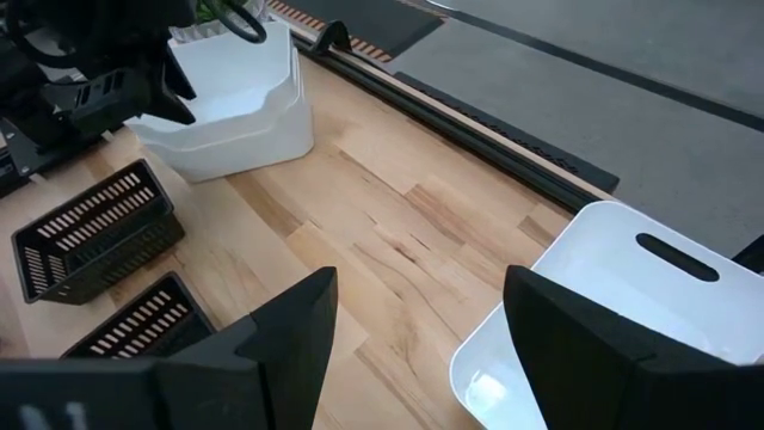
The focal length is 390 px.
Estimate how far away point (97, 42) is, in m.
0.304
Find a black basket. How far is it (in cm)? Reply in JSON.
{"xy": [99, 237], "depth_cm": 45.7}
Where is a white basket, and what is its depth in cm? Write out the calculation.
Position in the image: (251, 131)
Edges: (131, 128), (301, 85)
Apparent size = sqrt((301 - 131)**2 + (128 - 85)**2) = 175 px
Real size ~ 18.1 cm
Distance from the camera = focal length * real size / apparent size = 390 * 18.1 / 175 = 40.3 cm
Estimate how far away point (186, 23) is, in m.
0.329
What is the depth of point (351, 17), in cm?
223.5
